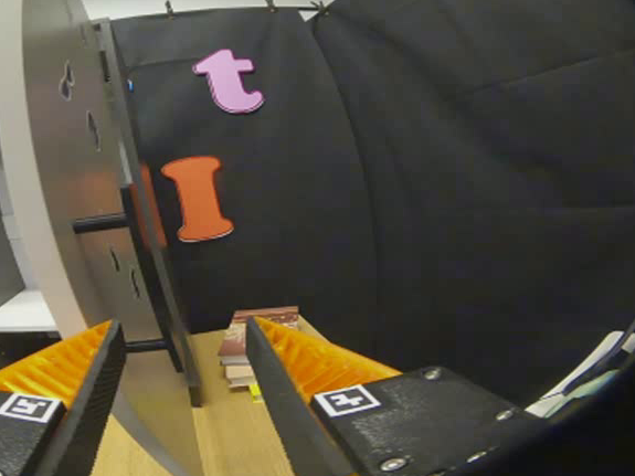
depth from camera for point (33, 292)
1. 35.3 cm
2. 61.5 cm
2
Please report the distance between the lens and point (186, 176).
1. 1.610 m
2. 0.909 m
2
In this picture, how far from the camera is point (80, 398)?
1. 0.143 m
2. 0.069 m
2
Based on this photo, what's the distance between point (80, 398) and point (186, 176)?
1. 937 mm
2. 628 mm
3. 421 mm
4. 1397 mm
1
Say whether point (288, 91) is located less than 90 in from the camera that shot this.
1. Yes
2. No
1
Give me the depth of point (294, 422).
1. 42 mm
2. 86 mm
2
